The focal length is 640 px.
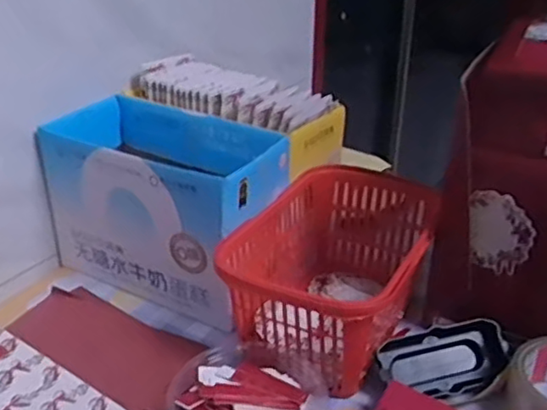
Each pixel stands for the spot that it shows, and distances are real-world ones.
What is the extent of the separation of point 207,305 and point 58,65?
27.9 cm

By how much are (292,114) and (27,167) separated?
0.267m

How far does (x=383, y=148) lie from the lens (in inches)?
95.43

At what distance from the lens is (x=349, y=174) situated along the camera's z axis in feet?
2.154

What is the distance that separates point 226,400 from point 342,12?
4.203 ft

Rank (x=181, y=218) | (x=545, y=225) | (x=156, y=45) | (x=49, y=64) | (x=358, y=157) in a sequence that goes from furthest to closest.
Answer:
(x=358, y=157) → (x=156, y=45) → (x=49, y=64) → (x=181, y=218) → (x=545, y=225)

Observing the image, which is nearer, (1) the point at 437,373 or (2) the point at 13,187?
(1) the point at 437,373

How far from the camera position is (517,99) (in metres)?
0.487

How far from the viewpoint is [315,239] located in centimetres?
66.7

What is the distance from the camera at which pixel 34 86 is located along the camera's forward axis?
2.037 feet

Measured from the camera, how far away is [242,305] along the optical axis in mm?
517

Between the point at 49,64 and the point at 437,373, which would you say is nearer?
the point at 437,373

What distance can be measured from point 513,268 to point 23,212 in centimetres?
47.5

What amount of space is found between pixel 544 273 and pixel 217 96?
0.354 meters

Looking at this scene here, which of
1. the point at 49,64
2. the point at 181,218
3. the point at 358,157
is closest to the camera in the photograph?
the point at 181,218

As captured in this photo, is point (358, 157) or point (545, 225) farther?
point (358, 157)

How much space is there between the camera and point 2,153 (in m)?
0.611

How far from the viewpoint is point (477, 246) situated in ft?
1.762

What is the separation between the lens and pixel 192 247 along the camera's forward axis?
22.47 inches

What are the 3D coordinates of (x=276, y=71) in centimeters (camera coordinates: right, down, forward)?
(0.5, -25.2, 121.1)

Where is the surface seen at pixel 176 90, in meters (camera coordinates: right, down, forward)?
(-0.102, -0.122, 0.682)

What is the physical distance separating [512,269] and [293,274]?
0.727 feet

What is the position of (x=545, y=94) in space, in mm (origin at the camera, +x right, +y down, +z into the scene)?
(204, -83, 475)
